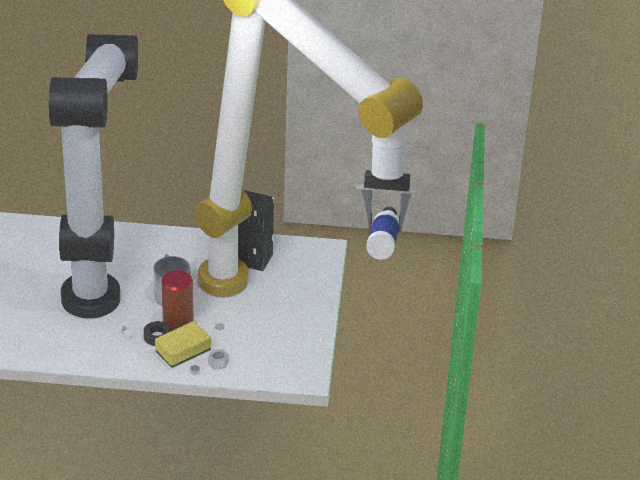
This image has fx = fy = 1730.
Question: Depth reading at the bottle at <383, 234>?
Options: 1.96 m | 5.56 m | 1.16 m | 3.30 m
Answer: 3.30 m

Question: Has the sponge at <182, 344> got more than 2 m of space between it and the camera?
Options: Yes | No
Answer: Yes

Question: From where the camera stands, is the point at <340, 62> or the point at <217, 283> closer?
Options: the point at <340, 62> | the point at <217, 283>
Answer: the point at <340, 62>

